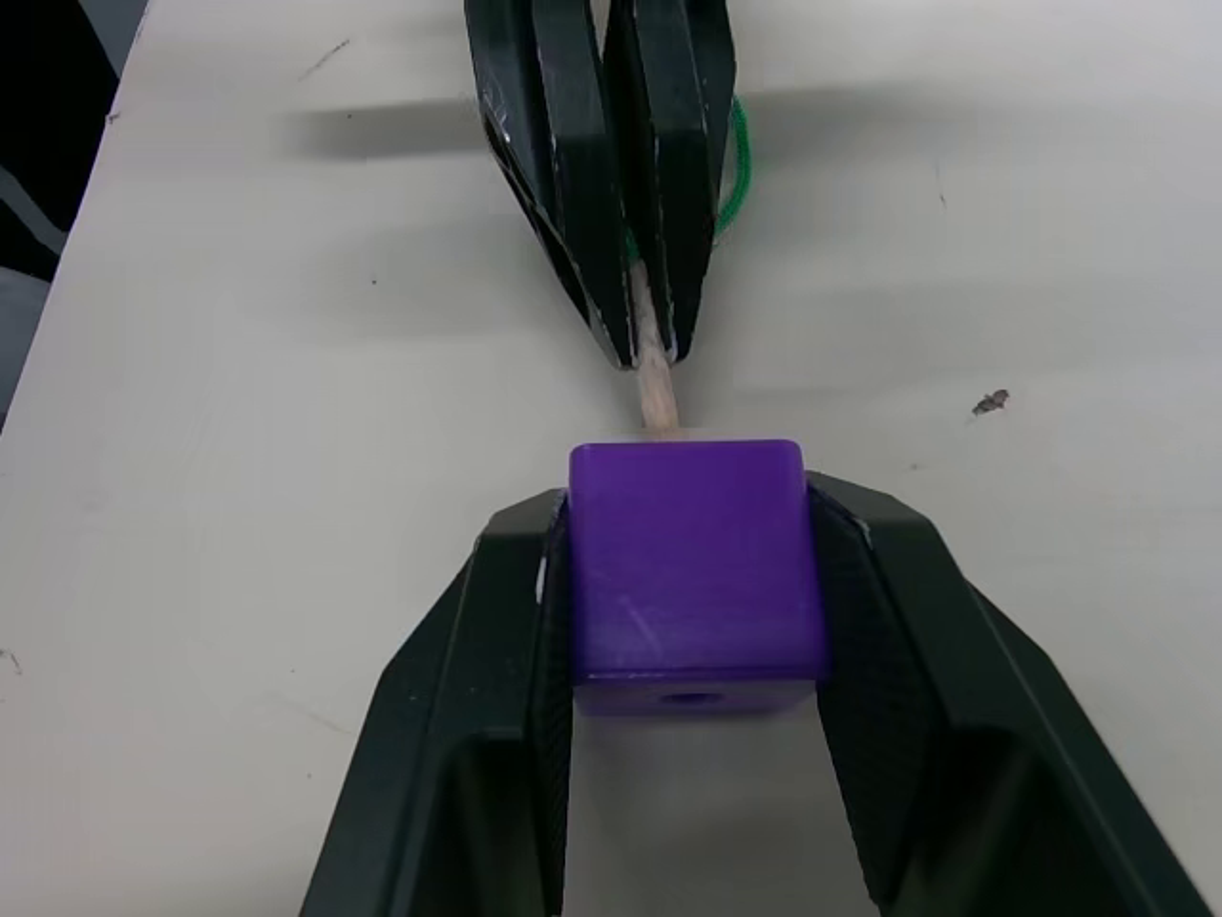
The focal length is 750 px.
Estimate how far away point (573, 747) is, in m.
0.095
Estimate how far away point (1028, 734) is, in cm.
5.8
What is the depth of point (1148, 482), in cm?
11.1
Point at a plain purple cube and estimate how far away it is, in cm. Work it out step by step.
Location: (697, 612)
Edges: (694, 442), (701, 711)
Apparent size = √((701 - 694)² + (711 - 442)²) = 269 px
Physical size ≈ 3.1 cm
Depth = focal length · physical size / apparent size = 750 · 3.1 / 269 = 8.6 cm
